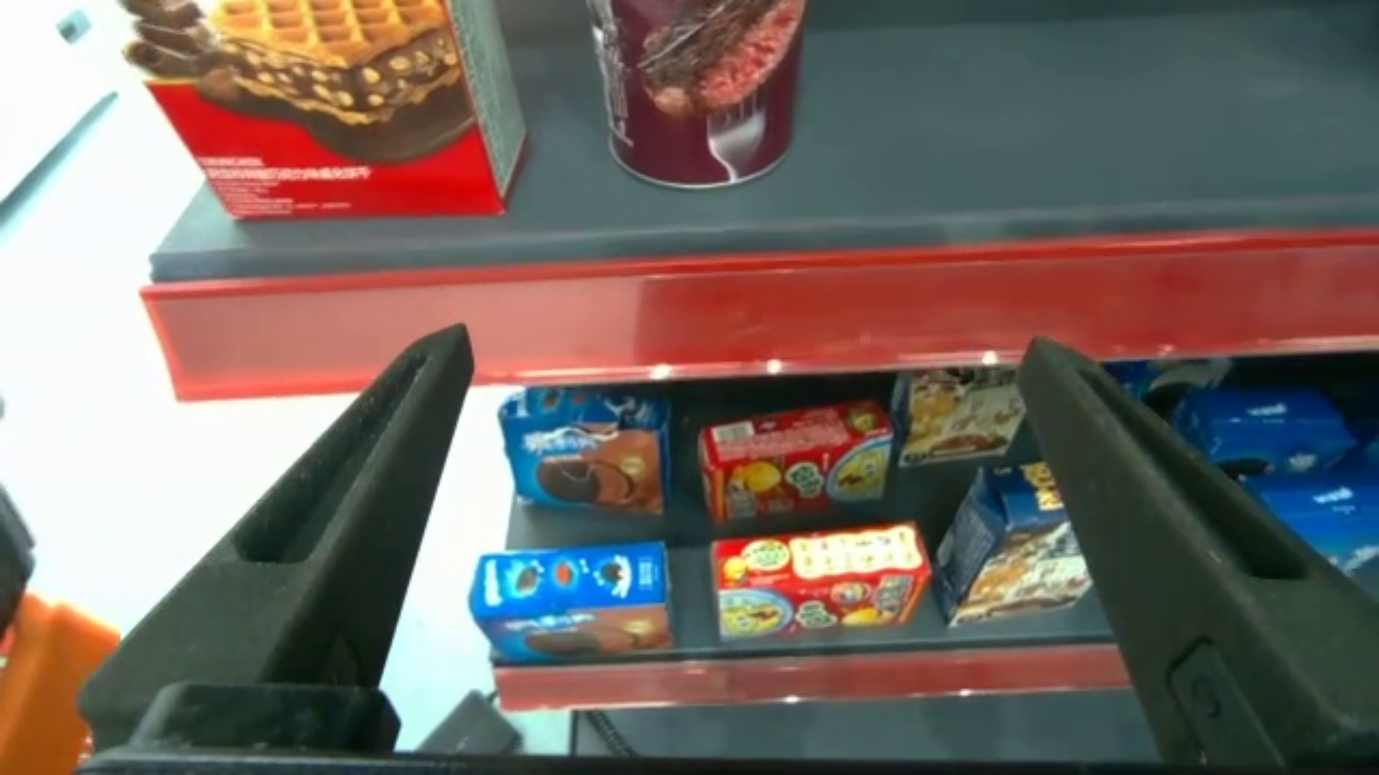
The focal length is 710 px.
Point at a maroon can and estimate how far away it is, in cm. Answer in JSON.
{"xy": [697, 54], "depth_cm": 21.0}
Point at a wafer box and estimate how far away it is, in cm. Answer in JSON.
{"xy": [337, 100], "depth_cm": 20.8}
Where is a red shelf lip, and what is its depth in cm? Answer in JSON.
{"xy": [1218, 291], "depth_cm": 22.7}
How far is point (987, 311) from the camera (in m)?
0.23
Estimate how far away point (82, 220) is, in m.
1.78
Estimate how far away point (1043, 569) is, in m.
0.51
